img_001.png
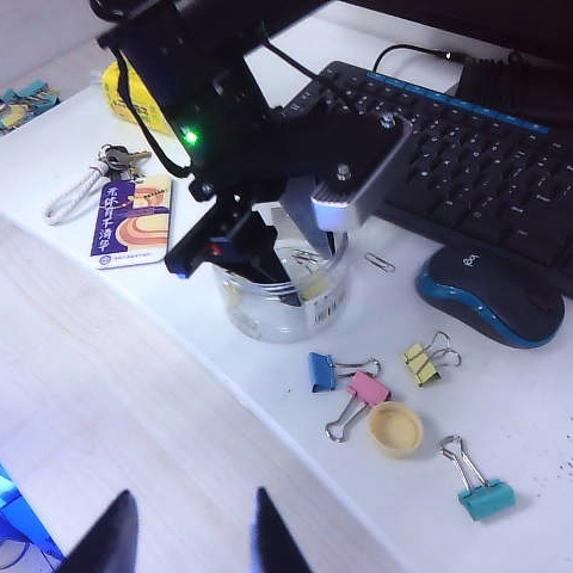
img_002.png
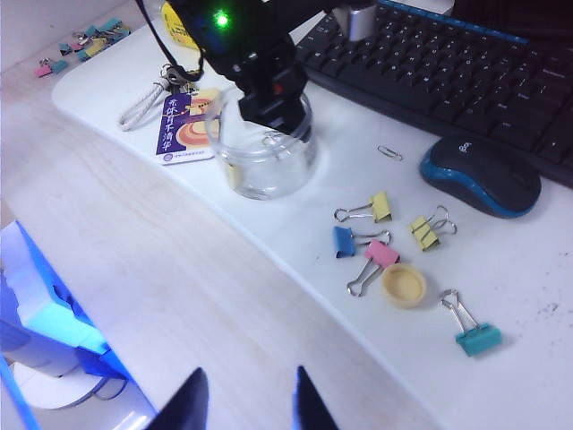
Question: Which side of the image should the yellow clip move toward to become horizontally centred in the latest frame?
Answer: left

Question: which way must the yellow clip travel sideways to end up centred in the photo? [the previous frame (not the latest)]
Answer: left

